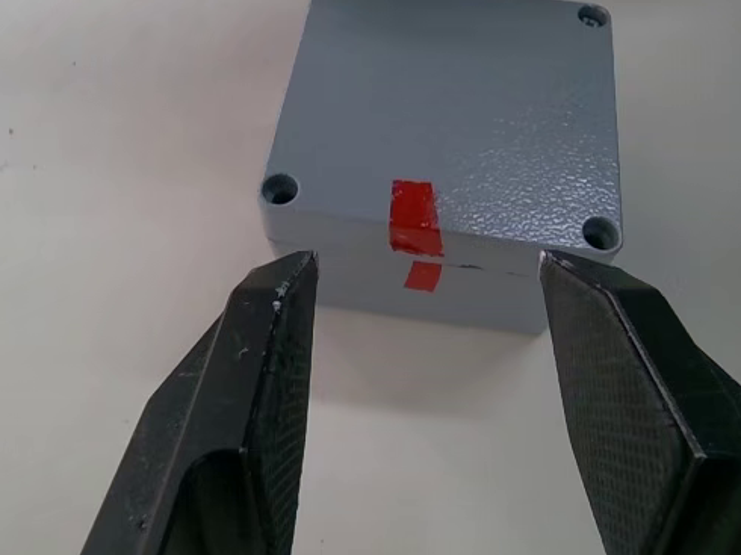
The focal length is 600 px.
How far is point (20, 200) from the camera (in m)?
0.18
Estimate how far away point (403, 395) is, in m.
0.16
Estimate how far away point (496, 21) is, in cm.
14.7
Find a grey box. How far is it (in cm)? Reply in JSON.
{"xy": [474, 94], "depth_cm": 13.6}
